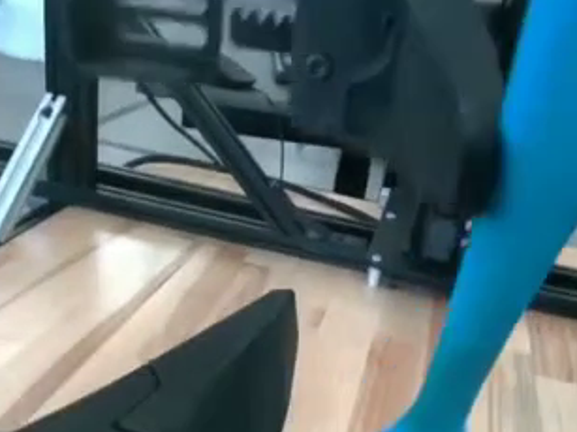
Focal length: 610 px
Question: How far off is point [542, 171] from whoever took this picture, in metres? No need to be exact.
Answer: About 0.07 metres

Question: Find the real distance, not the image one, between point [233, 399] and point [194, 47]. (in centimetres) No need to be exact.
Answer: About 10 centimetres

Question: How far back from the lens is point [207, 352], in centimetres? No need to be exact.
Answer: About 8 centimetres

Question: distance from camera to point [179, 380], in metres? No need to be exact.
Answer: About 0.07 metres

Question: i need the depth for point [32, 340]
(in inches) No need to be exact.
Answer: About 18 inches

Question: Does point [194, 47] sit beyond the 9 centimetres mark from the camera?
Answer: Yes

